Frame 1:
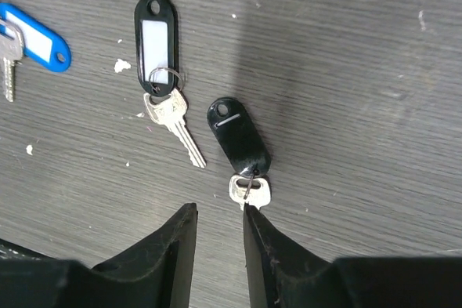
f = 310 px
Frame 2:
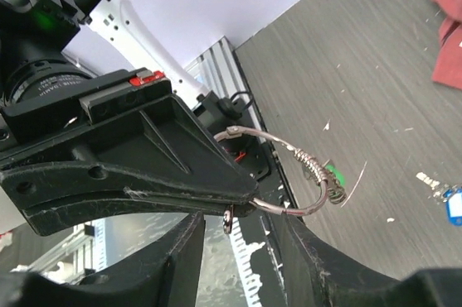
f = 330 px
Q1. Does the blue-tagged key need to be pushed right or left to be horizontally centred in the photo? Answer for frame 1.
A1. right

